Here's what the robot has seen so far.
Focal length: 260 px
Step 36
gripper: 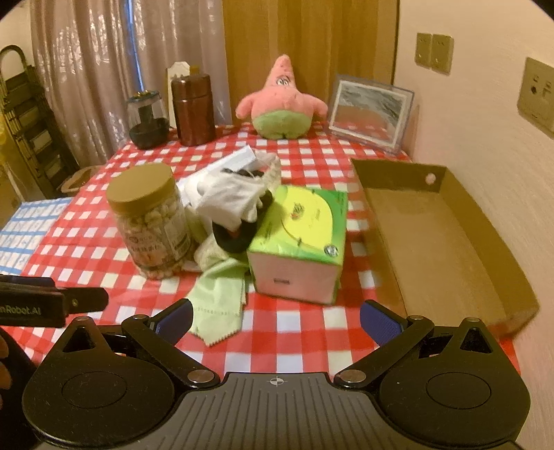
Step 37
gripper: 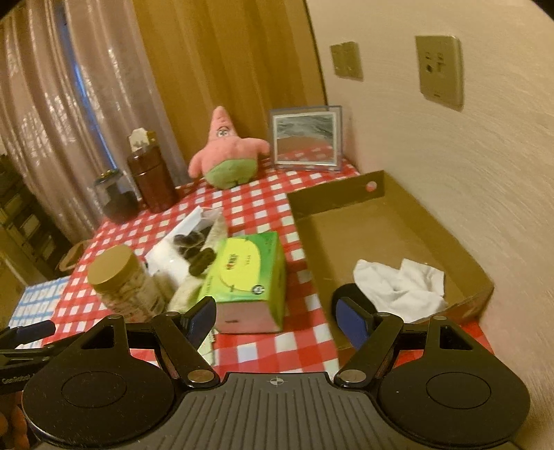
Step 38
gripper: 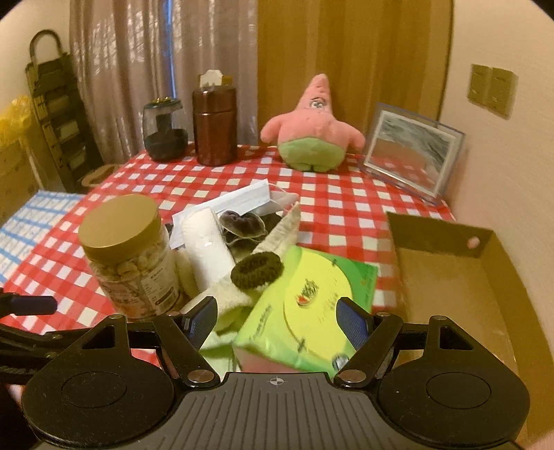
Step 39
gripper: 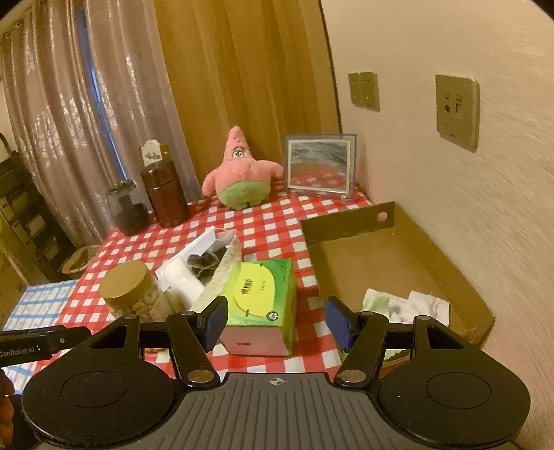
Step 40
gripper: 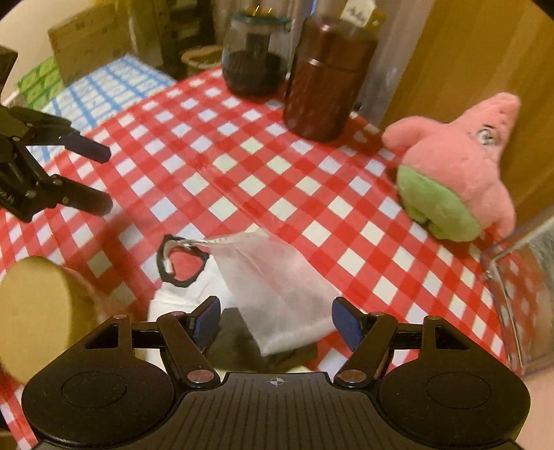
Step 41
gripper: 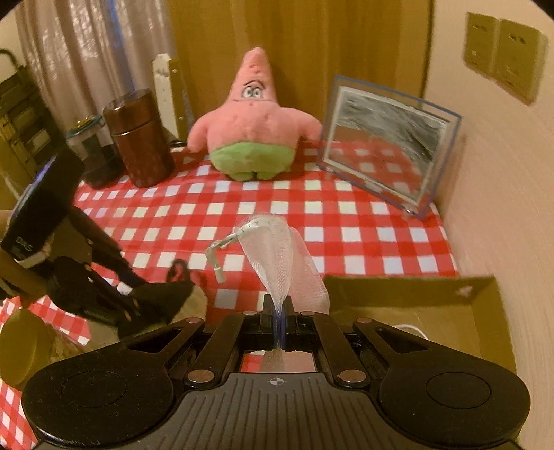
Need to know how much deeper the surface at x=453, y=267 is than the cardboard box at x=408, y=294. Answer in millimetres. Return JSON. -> {"estimate_mm": 49}
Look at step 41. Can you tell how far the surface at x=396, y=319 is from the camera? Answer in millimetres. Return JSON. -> {"estimate_mm": 272}
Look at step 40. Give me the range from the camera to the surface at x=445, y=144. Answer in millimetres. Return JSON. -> {"estimate_mm": 262}
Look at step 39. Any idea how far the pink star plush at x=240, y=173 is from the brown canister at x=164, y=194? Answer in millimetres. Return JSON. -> {"estimate_mm": 240}
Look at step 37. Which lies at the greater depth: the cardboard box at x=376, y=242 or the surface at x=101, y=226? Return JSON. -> {"estimate": "surface at x=101, y=226"}
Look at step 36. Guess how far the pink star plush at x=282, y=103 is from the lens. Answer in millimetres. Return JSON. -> {"estimate_mm": 581}
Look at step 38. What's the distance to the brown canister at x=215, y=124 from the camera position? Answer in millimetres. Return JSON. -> {"estimate_mm": 563}
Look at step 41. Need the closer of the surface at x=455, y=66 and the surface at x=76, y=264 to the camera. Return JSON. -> {"estimate": "surface at x=76, y=264"}
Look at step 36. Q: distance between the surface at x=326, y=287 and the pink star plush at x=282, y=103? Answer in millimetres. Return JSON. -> {"estimate_mm": 495}
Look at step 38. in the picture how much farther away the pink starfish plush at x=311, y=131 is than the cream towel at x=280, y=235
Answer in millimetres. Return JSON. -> {"estimate_mm": 213}
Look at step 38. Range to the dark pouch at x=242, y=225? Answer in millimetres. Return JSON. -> {"estimate_mm": 290}
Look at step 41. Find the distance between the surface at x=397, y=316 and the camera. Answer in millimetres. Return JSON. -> {"estimate_mm": 275}
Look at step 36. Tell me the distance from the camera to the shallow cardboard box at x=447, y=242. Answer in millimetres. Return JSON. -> {"estimate_mm": 366}
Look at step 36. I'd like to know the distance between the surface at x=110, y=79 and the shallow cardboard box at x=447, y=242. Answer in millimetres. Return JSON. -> {"estimate_mm": 2025}
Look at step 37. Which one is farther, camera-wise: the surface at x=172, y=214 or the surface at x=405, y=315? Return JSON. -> {"estimate": "surface at x=172, y=214"}
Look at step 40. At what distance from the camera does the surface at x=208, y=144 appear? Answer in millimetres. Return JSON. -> {"estimate_mm": 362}
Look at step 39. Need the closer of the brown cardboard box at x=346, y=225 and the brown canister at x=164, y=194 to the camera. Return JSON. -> {"estimate": "brown cardboard box"}
